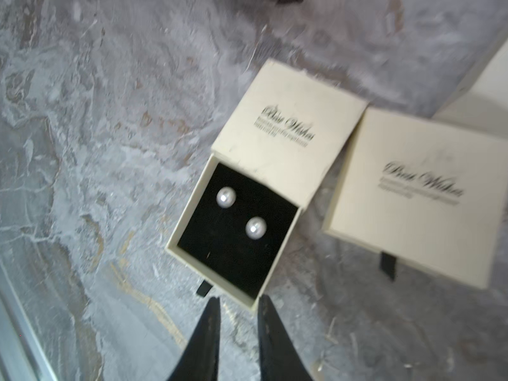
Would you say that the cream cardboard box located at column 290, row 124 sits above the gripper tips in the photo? Yes.
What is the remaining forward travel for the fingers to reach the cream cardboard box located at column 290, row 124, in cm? Only counting the approach direction, the cream cardboard box located at column 290, row 124 is forward of the fingertip plane by 9.0cm.
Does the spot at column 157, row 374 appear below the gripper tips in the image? Yes.
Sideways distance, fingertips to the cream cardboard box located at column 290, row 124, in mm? Lining my fingers up with the cream cardboard box located at column 290, row 124 takes a sideways move of 33mm to the right.
